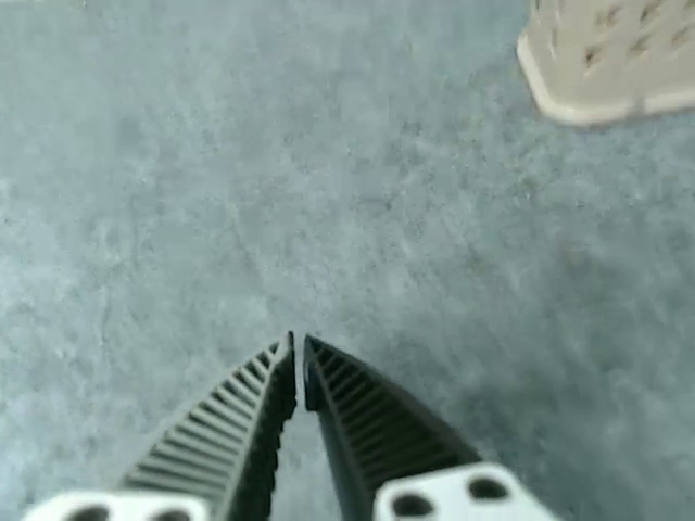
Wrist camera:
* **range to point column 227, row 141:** 9 inches
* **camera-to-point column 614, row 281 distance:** 7 inches
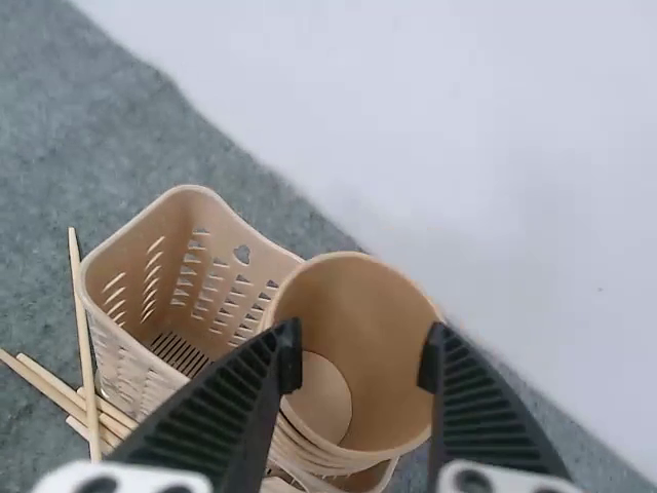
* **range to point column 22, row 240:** 13 inches
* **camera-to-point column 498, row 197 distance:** 14 inches
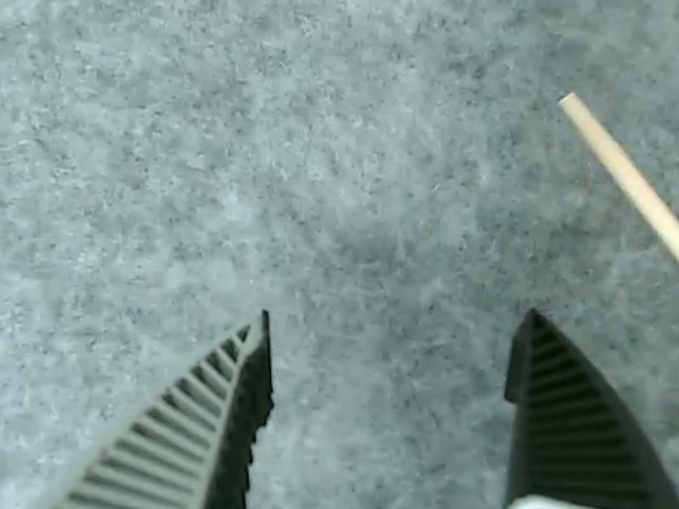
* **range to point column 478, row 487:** 6 inches
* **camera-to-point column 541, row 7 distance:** 6 inches
